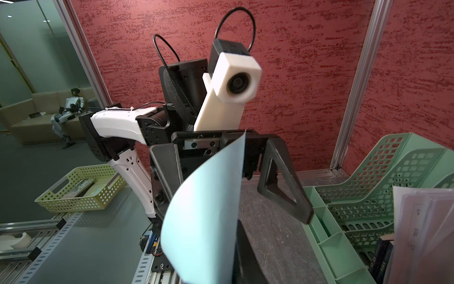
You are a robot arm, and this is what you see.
Estimate the straight-line distance from the gripper tips to the paper located at [201, 235]. A rough figure will do. Say it as you would aloud.
thirty-three millimetres
